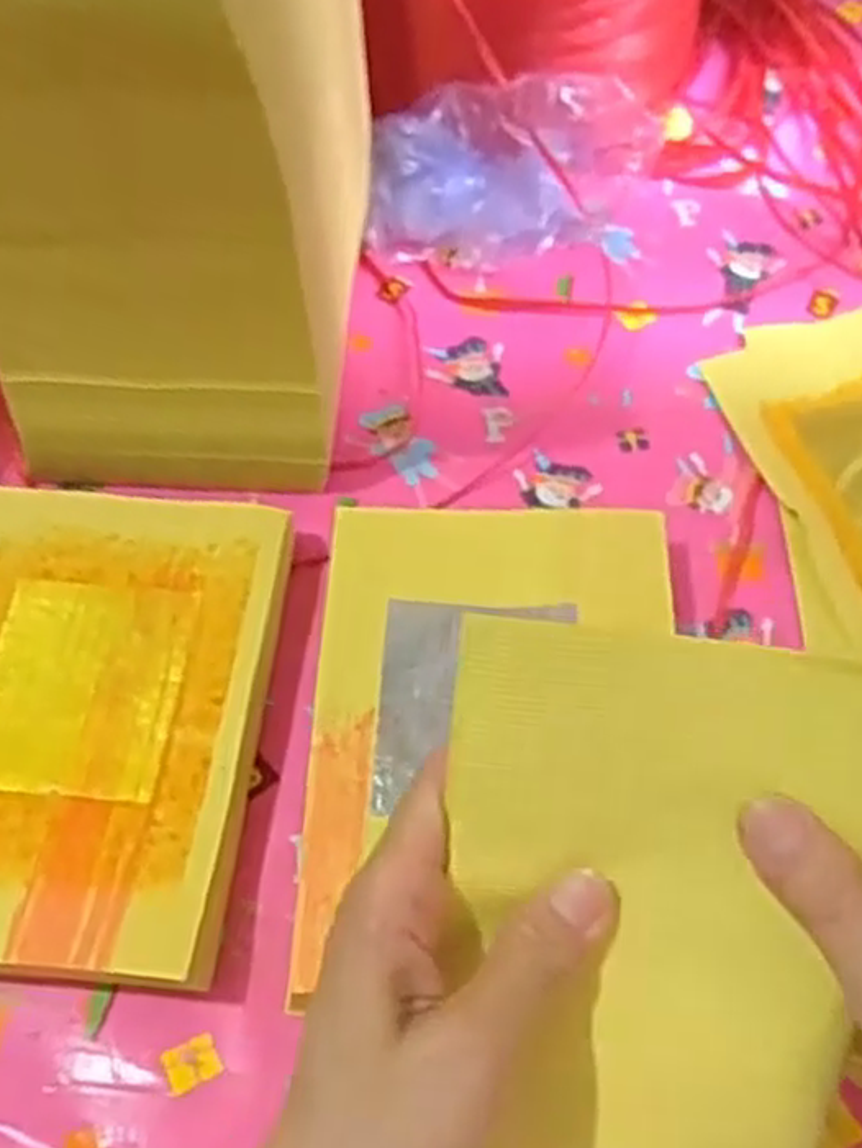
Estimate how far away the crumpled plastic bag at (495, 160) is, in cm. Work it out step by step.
Edges: (371, 151), (659, 151)
Actual size ~ 17.4 cm
Size in pixels = 659 - 371 = 288 px
Focal length ~ 1130 px
Distance from the camera = focal length * actual size / size in pixels = 1130 * 17.4 / 288 = 68.3 cm
